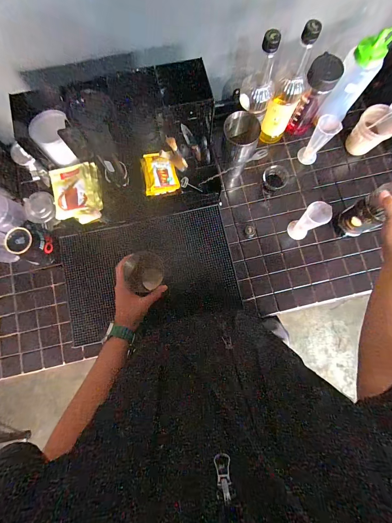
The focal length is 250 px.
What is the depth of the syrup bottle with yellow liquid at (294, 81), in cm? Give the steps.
Edges: (318, 20), (267, 143)
Real size ~ 31.2 cm
Size in the image = sqrt((318 - 267)**2 + (143 - 20)**2) = 133 px
Distance from the camera = focal length * real size / size in the image = 250 * 31.2 / 133 = 58.6 cm
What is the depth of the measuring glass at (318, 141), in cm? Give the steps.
Edges: (336, 116), (298, 161)
Real size ~ 15.3 cm
Size in the image = sqrt((336 - 298)**2 + (161 - 116)**2) = 59 px
Distance from the camera = focal length * real size / size in the image = 250 * 15.3 / 59 = 64.8 cm
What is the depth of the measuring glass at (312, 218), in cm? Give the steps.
Edges: (287, 233), (330, 205)
Real size ~ 12.7 cm
Size in the image = sqrt((330 - 287)**2 + (233 - 205)**2) = 51 px
Distance from the camera = focal length * real size / size in the image = 250 * 12.7 / 51 = 62.3 cm
